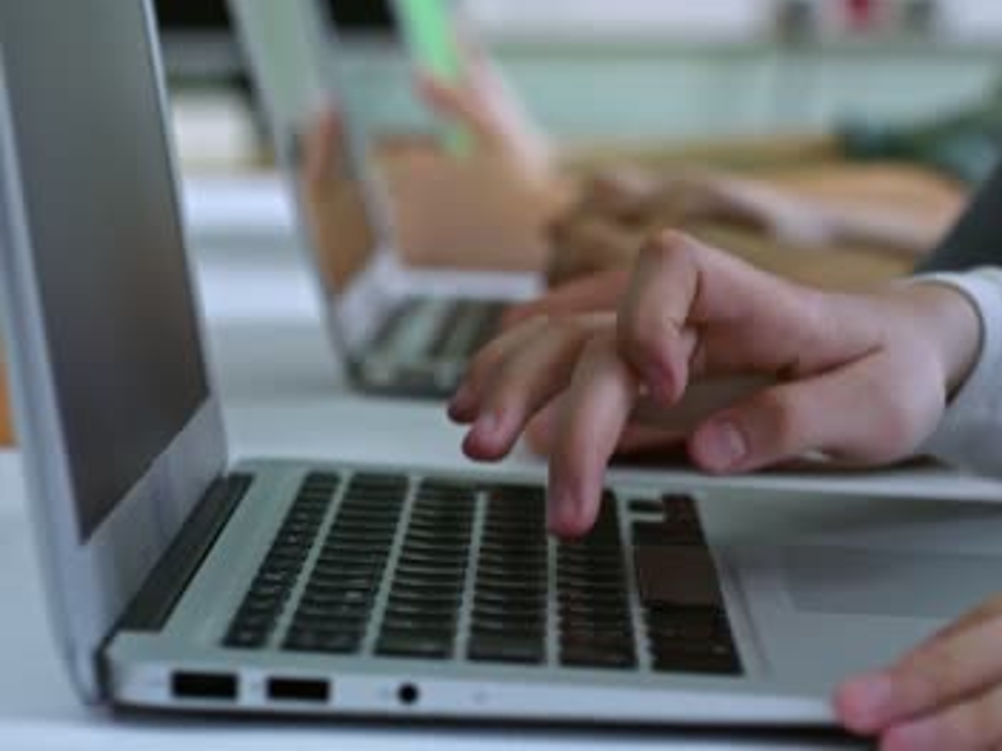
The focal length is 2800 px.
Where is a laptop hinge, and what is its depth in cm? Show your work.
Location: (184, 555)
Endpoints: (132, 629), (241, 475)
Apparent size = √((241 − 132)² + (629 − 475)²) = 189 px
True size ≈ 4.1 cm
Distance = focal length × true size / apparent size = 2800 × 4.1 / 189 = 60.7 cm
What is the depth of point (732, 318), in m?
0.636
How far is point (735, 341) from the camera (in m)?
0.643
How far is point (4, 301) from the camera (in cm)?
53.9
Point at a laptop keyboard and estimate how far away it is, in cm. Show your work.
Location: (486, 581)
Endpoints: (258, 569), (720, 598)
Apparent size = √((720 − 258)² + (598 − 569)²) = 463 px
True size ≈ 10.0 cm
Distance = focal length × true size / apparent size = 2800 × 10.0 / 463 = 60.5 cm
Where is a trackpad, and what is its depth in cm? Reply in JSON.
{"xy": [897, 581], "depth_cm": 65.0}
